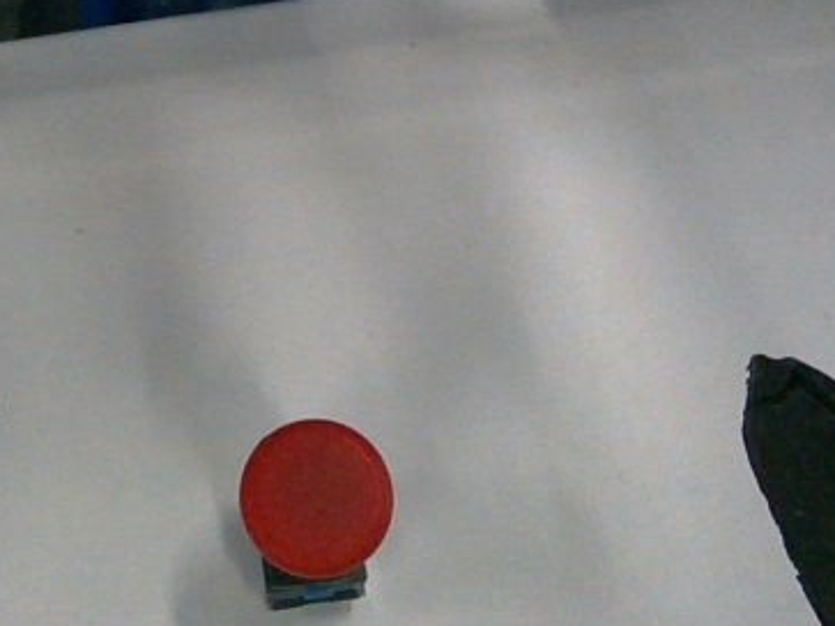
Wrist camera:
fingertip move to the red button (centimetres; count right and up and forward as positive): [-0.4, -11.0, 8.1]
